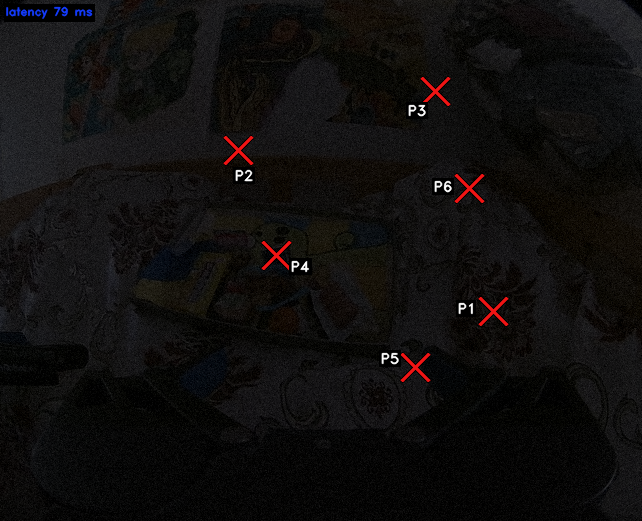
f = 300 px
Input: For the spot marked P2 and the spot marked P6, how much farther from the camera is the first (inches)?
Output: 8.4 inches.
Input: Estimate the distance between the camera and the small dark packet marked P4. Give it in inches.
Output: 18.0 inches.
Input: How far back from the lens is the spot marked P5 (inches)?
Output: 11.6 inches.
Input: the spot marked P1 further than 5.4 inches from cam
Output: Yes.
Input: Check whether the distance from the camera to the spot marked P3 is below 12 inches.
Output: No.
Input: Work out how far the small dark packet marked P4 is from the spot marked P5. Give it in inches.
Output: 10.5 inches.
